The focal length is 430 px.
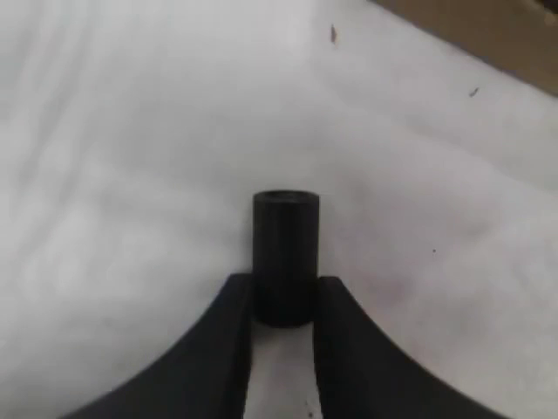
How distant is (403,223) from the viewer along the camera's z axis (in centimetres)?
14.0

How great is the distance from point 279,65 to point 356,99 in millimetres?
26

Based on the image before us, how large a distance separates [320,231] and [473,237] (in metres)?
0.056

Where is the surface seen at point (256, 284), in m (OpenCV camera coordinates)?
(-0.006, 0.025, 0.115)

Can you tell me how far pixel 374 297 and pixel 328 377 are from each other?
0.048 metres

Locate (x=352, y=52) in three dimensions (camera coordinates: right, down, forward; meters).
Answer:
(0.022, -0.042, 0.131)

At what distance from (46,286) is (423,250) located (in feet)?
0.368

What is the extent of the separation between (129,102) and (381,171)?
0.077m

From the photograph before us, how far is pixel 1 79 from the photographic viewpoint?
107 millimetres

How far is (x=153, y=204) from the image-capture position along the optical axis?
0.119 metres

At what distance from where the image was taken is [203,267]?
0.407ft

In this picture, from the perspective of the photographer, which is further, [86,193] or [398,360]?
[86,193]

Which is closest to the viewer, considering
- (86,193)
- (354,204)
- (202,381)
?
(202,381)

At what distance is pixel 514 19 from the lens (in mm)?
113

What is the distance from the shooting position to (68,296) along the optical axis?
0.115m

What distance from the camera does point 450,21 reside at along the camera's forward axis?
0.125 m

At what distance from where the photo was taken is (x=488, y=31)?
0.406 ft

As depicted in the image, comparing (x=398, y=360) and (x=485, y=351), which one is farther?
(x=485, y=351)

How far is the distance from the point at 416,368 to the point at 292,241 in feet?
0.150

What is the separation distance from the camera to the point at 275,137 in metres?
0.127

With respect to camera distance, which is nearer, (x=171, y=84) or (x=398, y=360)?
(x=398, y=360)

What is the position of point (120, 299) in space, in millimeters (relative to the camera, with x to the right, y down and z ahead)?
(-44, 30, 119)

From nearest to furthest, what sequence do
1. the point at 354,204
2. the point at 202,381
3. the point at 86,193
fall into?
the point at 202,381, the point at 86,193, the point at 354,204
